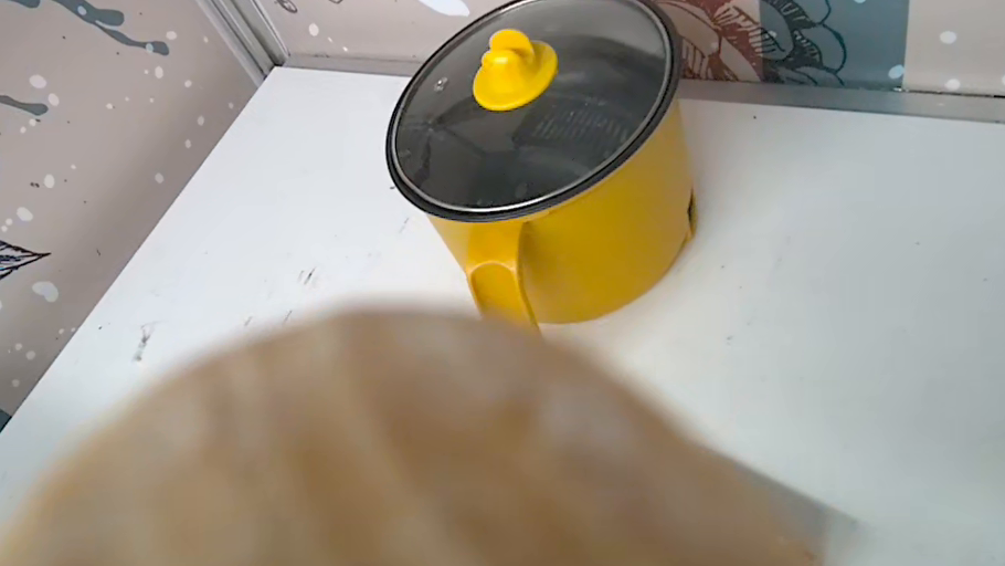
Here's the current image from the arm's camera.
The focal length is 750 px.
**I'm curious how wide the yellow pot is.**
About 16.3 centimeters.

